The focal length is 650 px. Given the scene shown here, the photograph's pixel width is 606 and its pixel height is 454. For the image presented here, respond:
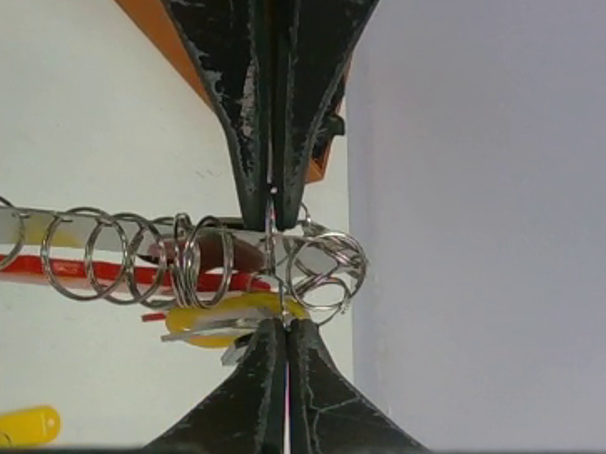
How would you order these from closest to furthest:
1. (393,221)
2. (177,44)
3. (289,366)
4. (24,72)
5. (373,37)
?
(289,366), (24,72), (177,44), (393,221), (373,37)

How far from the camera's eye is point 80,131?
459 millimetres

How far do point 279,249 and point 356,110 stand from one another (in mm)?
696

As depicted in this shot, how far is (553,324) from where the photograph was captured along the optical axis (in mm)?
633

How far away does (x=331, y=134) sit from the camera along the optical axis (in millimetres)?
638

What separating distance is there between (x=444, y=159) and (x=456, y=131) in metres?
0.035

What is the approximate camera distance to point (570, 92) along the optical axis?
686 mm

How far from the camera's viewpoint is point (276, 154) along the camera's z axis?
144mm

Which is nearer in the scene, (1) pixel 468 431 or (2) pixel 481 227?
(1) pixel 468 431

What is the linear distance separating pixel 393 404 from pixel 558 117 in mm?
351

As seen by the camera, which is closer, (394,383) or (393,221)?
(394,383)

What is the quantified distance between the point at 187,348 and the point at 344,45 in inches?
16.55

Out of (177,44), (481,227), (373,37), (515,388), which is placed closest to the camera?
(177,44)

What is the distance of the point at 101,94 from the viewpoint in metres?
0.481

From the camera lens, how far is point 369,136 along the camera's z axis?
817mm

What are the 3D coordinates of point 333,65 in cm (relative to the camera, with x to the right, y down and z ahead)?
(0.6, -3.0, 12.4)

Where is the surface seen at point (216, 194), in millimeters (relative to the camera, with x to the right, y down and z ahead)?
(-76, -28, 573)

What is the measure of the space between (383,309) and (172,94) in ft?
1.135

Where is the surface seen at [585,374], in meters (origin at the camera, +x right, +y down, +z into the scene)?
(0.264, 0.138, 0.604)

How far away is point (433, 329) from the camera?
27.63 inches

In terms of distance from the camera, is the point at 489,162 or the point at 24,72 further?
the point at 489,162

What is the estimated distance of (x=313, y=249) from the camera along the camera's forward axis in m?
0.169
